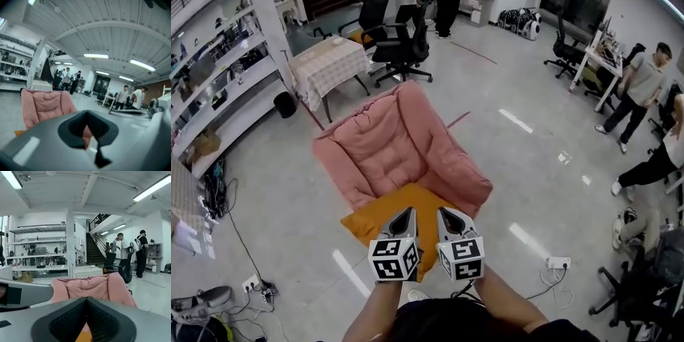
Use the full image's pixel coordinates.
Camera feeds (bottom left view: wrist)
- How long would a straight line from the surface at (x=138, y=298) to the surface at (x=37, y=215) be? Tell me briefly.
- 5.59 metres or so.
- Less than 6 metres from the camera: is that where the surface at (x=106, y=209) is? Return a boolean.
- true
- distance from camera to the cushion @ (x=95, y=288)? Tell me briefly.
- Approximately 0.70 metres.
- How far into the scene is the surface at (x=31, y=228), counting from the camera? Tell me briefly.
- Somewhere near 2.22 metres.
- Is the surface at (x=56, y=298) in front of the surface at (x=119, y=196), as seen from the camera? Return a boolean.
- true
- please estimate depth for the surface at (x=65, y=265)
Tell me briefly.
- About 2.74 metres from the camera.
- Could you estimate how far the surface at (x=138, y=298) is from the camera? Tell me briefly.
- Depth: 1.60 metres.
